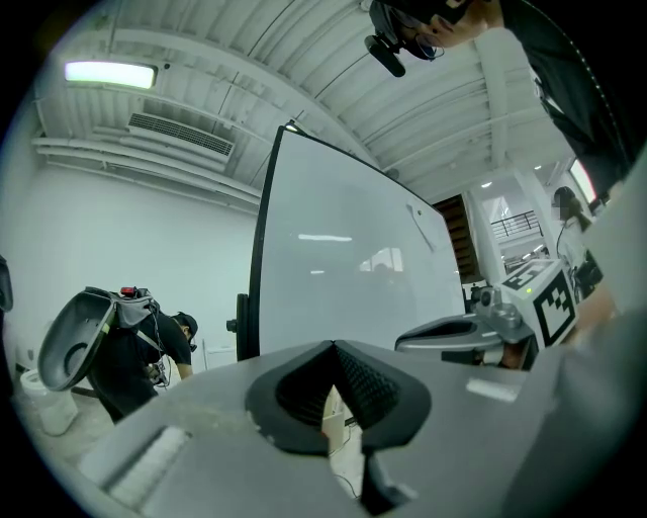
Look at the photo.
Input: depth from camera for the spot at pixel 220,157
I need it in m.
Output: roughly 1.283 meters
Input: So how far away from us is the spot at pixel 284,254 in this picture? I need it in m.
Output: roughly 0.322 meters
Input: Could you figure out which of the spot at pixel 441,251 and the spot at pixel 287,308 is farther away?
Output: the spot at pixel 441,251
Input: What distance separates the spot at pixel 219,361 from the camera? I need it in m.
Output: roughly 1.359 meters
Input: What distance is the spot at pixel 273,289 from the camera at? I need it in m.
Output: roughly 0.291 meters
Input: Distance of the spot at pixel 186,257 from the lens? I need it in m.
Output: roughly 1.501 meters
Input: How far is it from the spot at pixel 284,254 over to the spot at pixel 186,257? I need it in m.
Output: roughly 2.002 meters
